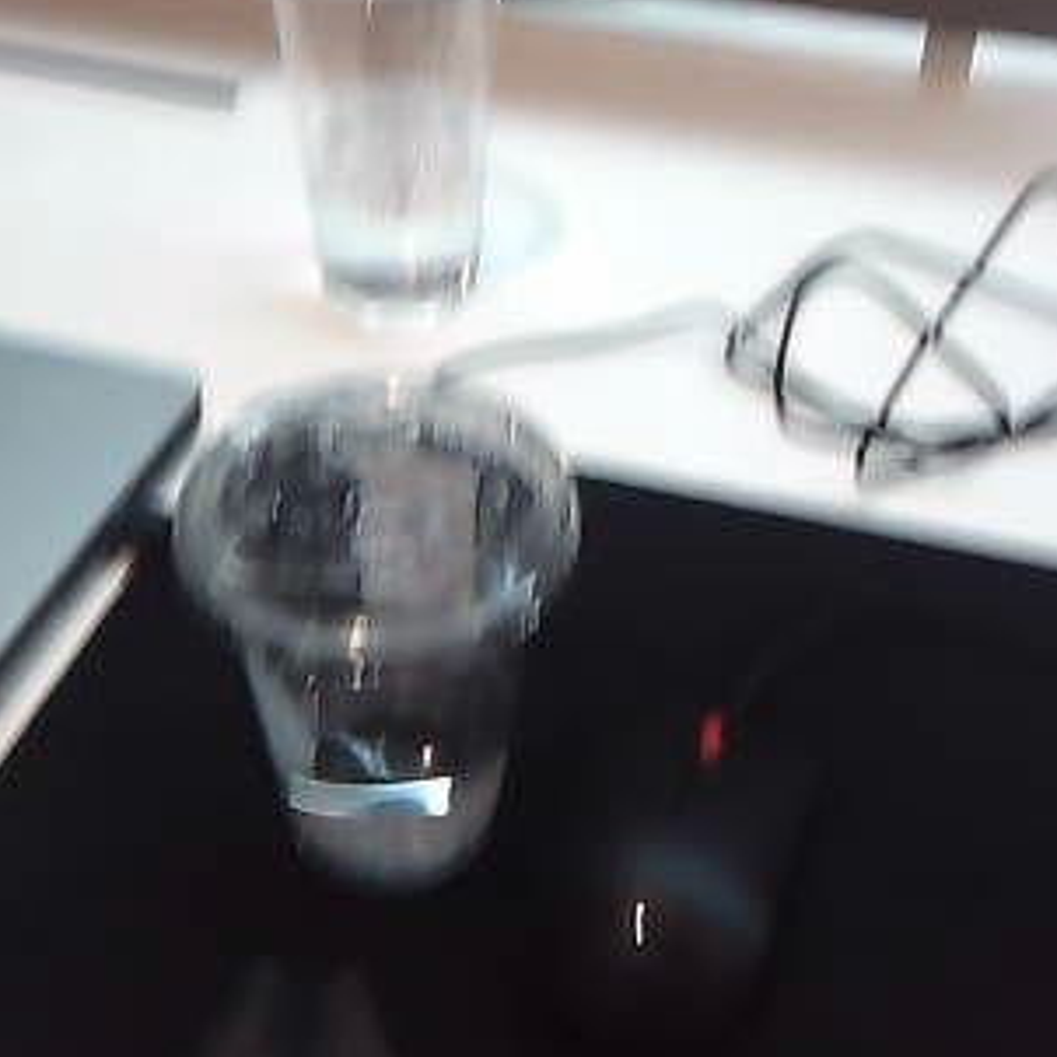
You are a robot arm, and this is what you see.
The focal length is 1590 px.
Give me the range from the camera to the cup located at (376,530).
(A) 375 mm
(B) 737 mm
A

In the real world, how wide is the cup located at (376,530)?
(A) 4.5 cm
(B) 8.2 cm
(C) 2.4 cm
B

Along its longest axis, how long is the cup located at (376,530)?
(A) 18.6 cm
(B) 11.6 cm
B

